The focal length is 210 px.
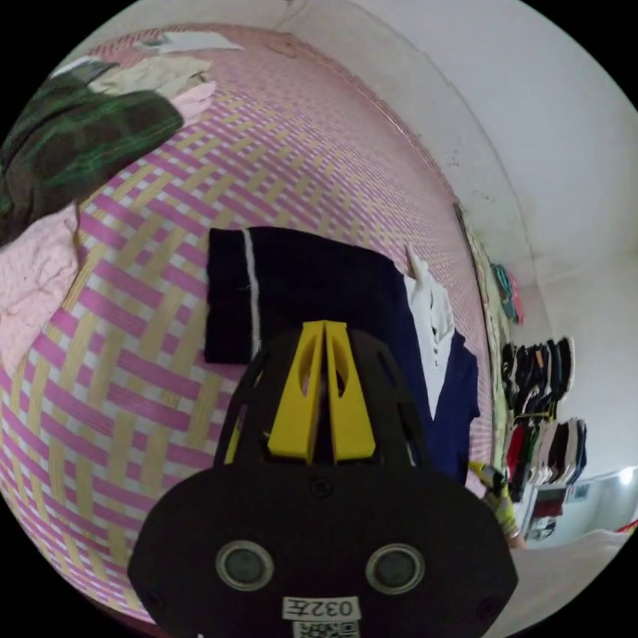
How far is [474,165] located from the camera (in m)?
0.992

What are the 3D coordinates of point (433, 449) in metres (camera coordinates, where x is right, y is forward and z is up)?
(0.219, 0.325, -0.252)

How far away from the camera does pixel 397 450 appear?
5.8 centimetres

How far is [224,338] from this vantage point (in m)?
0.157

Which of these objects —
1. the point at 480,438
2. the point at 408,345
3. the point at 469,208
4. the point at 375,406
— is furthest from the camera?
the point at 469,208

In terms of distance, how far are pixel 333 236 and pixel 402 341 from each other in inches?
7.56

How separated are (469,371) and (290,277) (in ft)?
2.041

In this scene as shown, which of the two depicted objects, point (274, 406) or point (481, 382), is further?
point (481, 382)

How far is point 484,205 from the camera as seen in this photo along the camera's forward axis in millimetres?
1228

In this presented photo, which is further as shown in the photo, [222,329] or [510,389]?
[510,389]

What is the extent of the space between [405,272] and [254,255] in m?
0.329

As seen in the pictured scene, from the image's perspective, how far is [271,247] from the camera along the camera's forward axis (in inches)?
8.09

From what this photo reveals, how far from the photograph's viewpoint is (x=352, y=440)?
0.207ft

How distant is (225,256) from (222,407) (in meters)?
0.124

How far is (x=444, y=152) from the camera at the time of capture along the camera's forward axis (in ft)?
3.310

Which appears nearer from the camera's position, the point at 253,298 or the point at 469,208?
the point at 253,298

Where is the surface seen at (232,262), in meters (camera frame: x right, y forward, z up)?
(-0.077, 0.175, 0.049)

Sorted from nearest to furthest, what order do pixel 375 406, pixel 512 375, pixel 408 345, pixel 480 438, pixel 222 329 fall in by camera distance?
pixel 375 406, pixel 222 329, pixel 408 345, pixel 480 438, pixel 512 375

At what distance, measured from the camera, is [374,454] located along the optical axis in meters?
0.060

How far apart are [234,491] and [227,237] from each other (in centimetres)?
19.1

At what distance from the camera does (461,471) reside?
39.0cm

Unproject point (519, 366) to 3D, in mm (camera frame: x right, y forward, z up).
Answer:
(1039, 779, -243)

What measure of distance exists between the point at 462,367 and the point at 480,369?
13.77 inches
